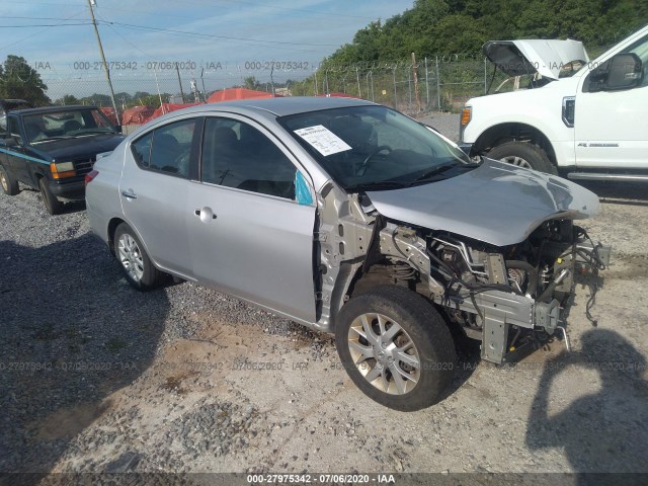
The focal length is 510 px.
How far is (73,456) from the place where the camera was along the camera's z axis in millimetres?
2885

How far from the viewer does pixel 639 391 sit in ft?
9.74

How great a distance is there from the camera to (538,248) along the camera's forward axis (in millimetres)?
3389

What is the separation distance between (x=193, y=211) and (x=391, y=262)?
1585 mm

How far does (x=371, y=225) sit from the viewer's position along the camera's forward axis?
2.96 m

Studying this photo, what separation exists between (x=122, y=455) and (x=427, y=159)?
9.11ft

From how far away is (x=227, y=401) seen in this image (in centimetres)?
325

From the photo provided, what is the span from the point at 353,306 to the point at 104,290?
3228mm

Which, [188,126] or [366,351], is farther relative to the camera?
[188,126]

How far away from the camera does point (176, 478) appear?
2.67 metres

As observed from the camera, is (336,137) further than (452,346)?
Yes

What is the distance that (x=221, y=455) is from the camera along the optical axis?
9.18 ft

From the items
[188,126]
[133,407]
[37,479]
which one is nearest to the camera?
[37,479]

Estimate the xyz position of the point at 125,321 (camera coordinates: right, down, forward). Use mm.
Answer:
(-1741, 687, 4461)

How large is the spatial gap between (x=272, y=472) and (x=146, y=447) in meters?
0.79

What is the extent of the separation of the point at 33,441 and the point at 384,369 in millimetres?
2119

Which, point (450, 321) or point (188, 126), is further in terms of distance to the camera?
point (188, 126)

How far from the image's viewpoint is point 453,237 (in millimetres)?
2951

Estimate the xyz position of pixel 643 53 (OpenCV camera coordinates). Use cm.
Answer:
(345, -205, 550)

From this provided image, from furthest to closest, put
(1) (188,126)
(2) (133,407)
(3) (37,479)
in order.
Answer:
(1) (188,126) > (2) (133,407) > (3) (37,479)

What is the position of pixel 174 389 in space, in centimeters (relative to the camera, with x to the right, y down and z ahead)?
(-101, 99, 344)

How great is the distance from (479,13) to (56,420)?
55.7 metres

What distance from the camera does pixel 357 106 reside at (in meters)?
4.10
